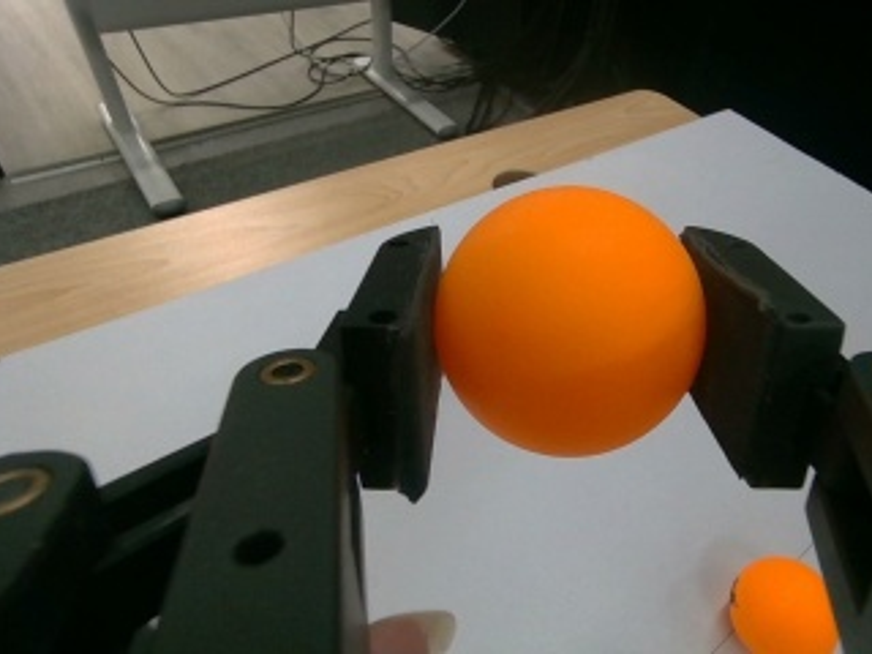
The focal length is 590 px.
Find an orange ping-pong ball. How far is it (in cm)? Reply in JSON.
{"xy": [568, 306], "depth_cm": 9.0}
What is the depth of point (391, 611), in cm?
23.0
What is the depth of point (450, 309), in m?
0.098
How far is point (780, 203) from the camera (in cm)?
48.3
